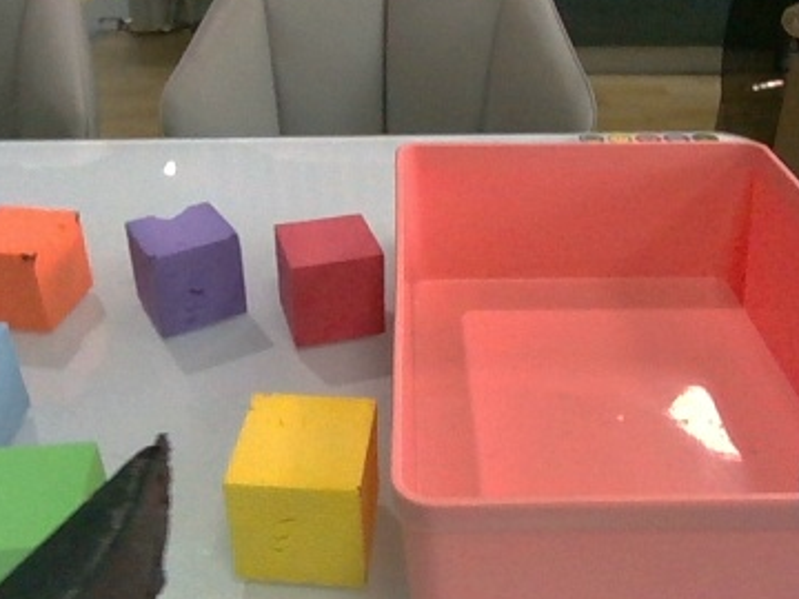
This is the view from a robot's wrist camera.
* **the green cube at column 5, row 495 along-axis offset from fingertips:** 19.5 cm
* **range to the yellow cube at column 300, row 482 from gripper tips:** 28.7 cm
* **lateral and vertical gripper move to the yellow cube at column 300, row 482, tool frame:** 4.2 cm to the left and 19.9 cm down
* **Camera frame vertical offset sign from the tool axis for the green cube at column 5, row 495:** down
